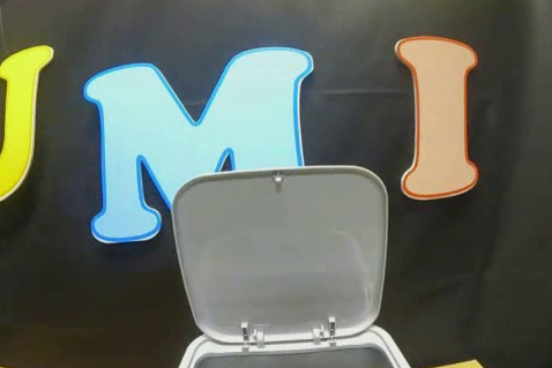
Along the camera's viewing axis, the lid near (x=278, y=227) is 32 centimetres out.
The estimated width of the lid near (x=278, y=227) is 19 centimetres.
